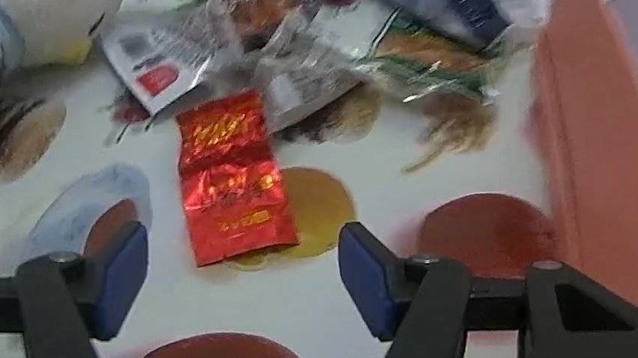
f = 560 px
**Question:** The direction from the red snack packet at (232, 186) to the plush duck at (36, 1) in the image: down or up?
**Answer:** up

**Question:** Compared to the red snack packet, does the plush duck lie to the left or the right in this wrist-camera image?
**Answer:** left

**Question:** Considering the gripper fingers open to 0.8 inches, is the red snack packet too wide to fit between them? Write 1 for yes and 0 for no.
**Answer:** 1

